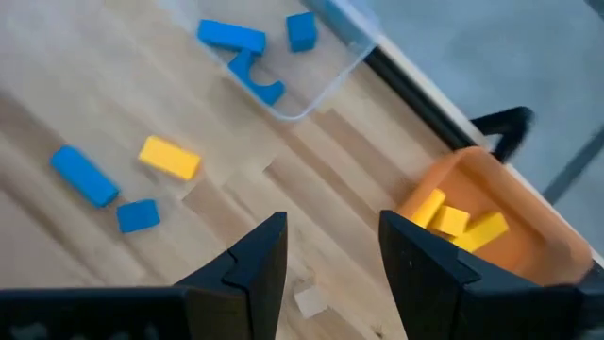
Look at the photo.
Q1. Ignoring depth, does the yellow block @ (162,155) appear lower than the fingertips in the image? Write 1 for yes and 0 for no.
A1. 0.

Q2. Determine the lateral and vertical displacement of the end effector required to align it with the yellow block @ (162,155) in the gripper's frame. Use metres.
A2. It's 0.176 metres to the left and 0.050 metres down.

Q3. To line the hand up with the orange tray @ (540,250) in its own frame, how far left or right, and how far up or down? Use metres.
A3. The alignment correction needed for the orange tray @ (540,250) in gripper coordinates is 0.282 metres to the right and 0.173 metres down.

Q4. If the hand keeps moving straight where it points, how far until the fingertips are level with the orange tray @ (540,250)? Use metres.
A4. That'd be 0.228 metres.

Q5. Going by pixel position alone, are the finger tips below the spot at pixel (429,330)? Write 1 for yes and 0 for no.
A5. 0.

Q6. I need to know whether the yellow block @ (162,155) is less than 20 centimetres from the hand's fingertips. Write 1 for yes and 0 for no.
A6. 0

